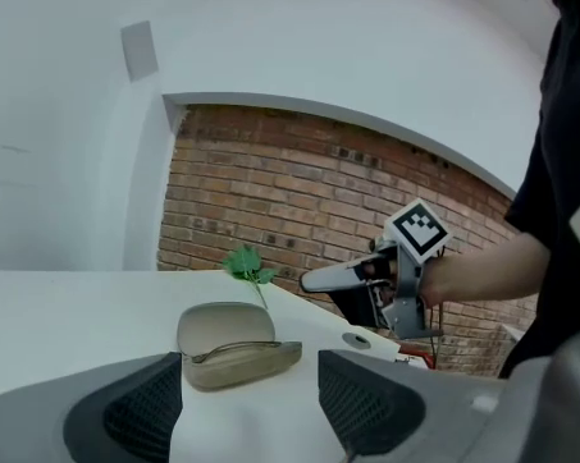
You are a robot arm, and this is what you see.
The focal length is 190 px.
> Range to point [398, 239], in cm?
Around 21.5 centimeters.
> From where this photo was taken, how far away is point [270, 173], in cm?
Around 77.3 centimeters.
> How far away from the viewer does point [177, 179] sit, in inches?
Around 29.5 inches.
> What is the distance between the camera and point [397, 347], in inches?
Around 15.6 inches.
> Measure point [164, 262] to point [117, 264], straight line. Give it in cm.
Around 22.1 centimeters.
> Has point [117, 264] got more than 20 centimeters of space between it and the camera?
Yep.
